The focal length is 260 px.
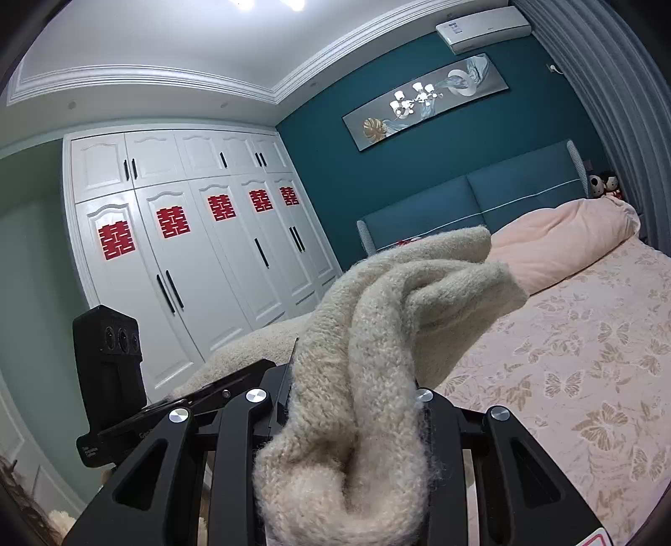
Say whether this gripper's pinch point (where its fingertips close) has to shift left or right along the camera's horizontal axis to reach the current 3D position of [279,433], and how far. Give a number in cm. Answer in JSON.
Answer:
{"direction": "left", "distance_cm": 1.9}

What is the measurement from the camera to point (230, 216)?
1.645 metres

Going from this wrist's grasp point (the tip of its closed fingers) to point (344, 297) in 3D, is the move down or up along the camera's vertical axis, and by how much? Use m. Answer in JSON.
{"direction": "up", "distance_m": 0.031}

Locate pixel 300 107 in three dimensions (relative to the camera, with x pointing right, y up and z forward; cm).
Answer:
(-37.2, 174.3, 216.1)

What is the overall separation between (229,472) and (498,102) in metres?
2.337

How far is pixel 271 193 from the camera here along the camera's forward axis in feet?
6.715

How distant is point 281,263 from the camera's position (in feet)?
6.354

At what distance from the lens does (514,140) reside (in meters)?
1.413

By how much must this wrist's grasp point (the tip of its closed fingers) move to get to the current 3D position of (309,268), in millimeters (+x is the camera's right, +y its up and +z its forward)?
(-235, 157, 2077)

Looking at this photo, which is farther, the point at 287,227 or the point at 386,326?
the point at 287,227

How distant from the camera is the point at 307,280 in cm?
212.9

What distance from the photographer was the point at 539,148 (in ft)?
4.204

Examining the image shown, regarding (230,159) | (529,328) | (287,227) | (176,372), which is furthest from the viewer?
(287,227)

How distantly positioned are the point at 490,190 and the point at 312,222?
158.0cm

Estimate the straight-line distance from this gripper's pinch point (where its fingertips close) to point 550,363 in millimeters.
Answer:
743

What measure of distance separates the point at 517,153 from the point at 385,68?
4.329 ft

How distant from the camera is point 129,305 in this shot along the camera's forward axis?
964 mm

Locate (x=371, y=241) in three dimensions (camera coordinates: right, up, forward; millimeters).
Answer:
(278, 335, 2096)

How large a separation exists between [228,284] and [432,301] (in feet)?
5.155

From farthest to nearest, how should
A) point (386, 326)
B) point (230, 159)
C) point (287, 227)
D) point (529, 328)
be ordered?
point (287, 227) > point (230, 159) > point (529, 328) > point (386, 326)

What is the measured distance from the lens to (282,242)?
2007mm

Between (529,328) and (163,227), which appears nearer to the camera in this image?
(529,328)

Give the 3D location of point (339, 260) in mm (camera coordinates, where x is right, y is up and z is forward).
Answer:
(17, 214, 2514)

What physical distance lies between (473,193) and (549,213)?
0.664 meters

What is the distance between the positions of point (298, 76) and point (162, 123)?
48.57 inches

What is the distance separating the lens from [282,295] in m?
1.858
